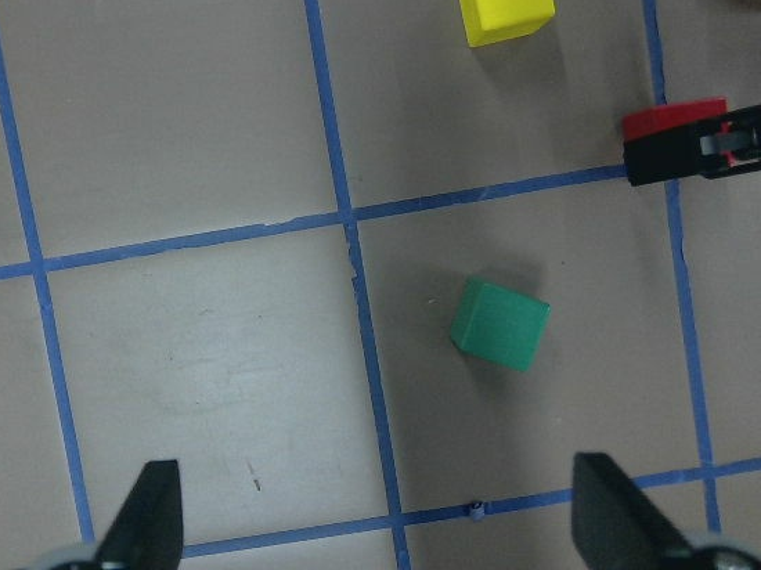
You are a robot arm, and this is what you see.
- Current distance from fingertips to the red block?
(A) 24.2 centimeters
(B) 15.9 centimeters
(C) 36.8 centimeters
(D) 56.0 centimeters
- (C) 36.8 centimeters
